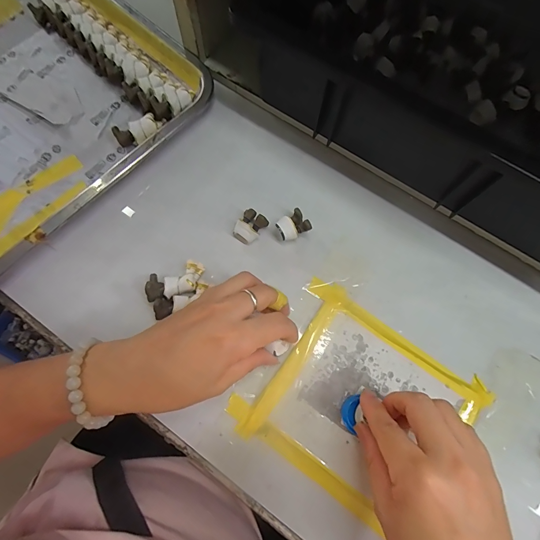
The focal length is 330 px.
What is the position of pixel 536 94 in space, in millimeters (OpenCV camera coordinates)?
(263, -173, 326)

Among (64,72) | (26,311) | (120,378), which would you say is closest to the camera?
(120,378)

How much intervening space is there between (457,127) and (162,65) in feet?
1.01

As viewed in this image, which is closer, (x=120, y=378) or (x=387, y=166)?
(x=120, y=378)

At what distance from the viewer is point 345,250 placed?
0.30m

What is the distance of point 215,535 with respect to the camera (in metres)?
0.31

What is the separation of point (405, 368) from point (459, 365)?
0.05 metres

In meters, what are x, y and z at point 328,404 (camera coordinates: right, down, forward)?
(0.047, 0.107, 0.263)

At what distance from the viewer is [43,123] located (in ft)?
1.06

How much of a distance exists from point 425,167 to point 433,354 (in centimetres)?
17.3

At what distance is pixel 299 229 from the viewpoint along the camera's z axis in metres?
0.29

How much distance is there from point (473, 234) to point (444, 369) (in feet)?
0.42

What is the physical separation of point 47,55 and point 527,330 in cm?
54.2

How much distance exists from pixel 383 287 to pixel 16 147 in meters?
0.37

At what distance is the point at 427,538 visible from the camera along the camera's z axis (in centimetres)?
16.8

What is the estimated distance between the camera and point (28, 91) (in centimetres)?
33.6

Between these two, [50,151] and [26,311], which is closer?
[26,311]

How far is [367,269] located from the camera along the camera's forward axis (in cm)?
29.8

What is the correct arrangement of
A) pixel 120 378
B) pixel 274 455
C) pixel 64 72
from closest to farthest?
pixel 120 378
pixel 274 455
pixel 64 72

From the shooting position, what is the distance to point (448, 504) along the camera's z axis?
0.17 meters

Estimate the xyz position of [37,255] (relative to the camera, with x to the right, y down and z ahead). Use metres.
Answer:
(-0.195, -0.012, 0.278)

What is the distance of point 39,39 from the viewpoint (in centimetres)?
35.9

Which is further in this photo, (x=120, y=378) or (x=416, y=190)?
(x=416, y=190)
